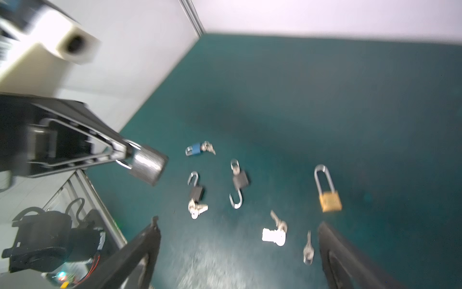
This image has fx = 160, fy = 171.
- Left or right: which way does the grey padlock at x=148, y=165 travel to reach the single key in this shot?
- Right.
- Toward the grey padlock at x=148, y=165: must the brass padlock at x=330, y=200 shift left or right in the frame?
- Left.
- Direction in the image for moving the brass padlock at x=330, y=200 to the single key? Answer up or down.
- Down.
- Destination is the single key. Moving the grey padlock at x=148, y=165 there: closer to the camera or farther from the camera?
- Farther.
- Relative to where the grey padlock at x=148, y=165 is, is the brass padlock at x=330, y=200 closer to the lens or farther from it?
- Farther.
